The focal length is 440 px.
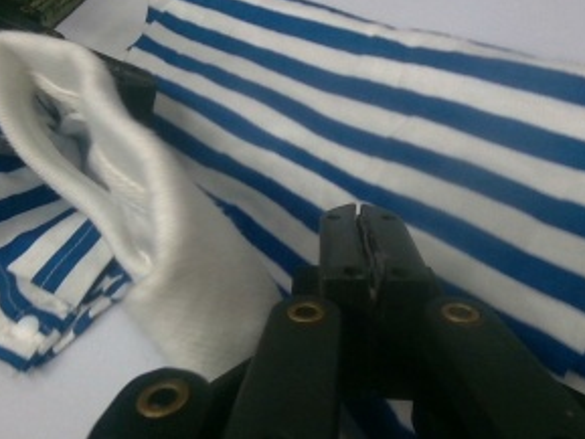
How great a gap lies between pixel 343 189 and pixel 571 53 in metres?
0.107

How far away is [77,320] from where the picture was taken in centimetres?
17.5

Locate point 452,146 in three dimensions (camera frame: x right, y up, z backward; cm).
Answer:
(5.3, 2.4, -14.4)

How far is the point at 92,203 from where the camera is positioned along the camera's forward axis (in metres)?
0.131

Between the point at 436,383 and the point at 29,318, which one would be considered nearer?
the point at 436,383

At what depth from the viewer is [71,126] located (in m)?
0.150

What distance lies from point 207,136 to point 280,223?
59 millimetres

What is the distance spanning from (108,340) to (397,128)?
0.438 feet

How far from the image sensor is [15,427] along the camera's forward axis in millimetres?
172

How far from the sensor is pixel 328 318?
69 millimetres

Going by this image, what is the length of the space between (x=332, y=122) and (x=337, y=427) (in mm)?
138

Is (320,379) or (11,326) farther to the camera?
(11,326)

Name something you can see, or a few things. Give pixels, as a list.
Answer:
- white cloth [158,229]

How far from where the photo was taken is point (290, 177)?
16.8cm

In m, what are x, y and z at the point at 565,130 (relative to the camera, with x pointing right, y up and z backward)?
(0.082, 0.027, -0.128)

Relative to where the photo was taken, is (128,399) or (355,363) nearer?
(128,399)

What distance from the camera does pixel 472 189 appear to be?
0.390 feet

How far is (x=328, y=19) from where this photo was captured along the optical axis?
0.635ft
